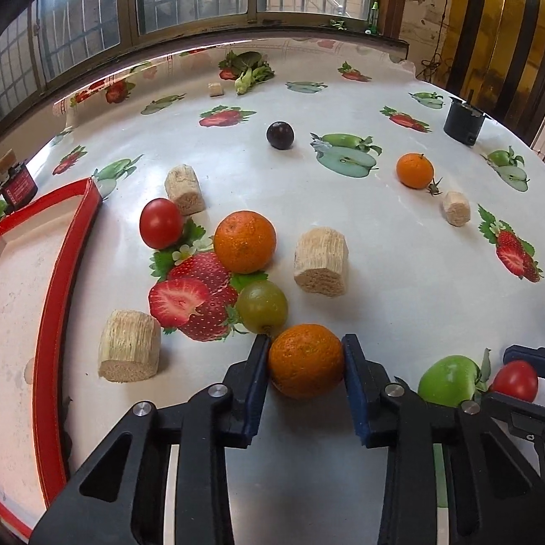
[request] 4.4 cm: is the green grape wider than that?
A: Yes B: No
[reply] B
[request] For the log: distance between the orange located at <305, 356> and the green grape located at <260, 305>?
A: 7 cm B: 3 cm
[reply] B
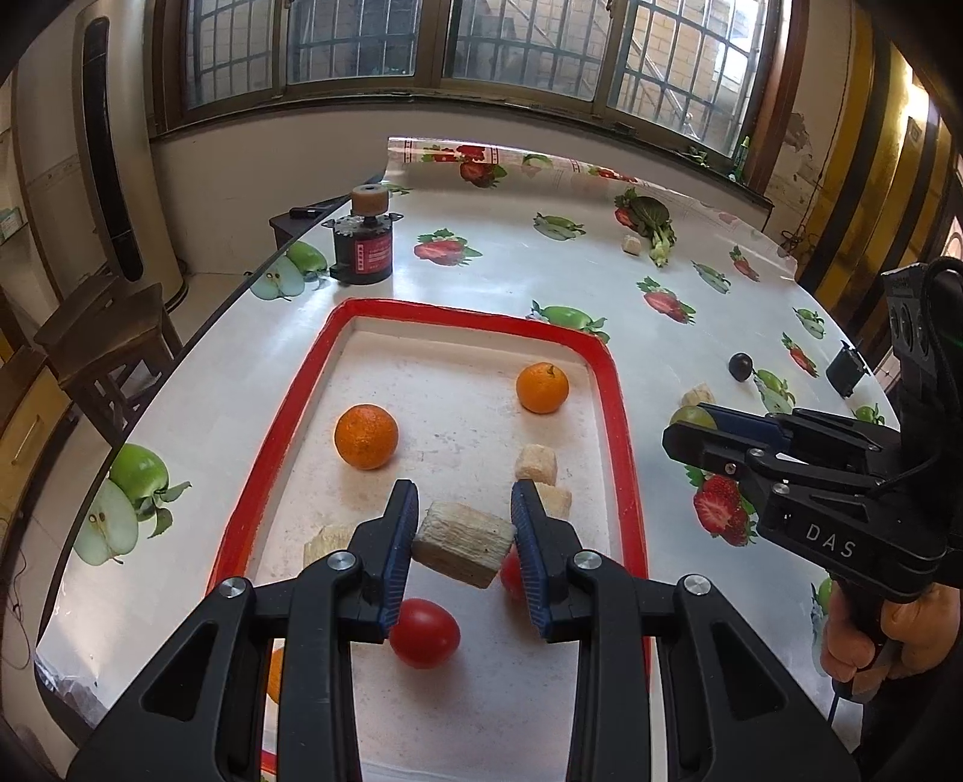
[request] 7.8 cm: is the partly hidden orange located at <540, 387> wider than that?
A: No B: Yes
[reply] A
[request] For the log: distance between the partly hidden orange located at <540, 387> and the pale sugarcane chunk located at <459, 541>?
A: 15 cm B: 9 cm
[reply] A
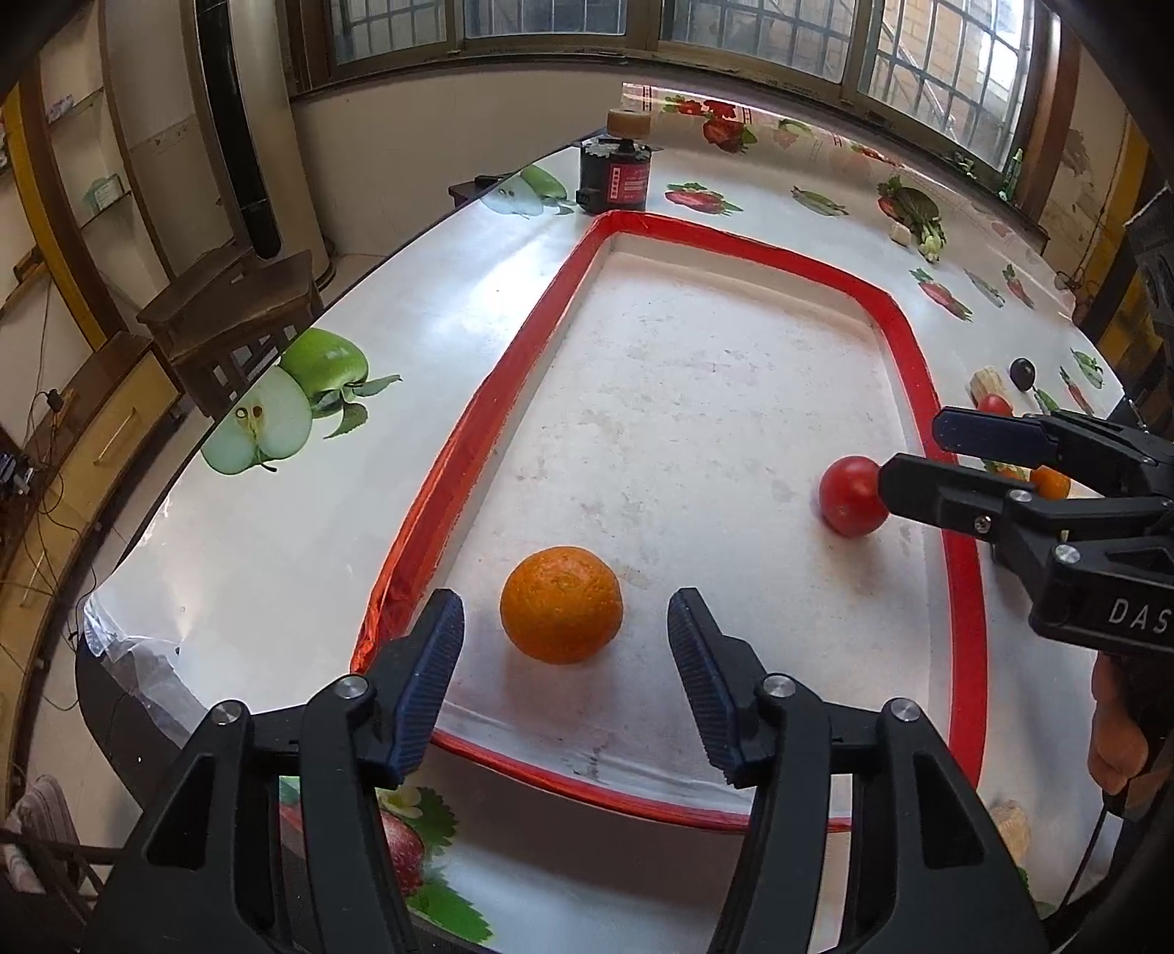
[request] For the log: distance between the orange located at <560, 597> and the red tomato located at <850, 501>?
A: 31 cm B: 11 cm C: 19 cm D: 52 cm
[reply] B
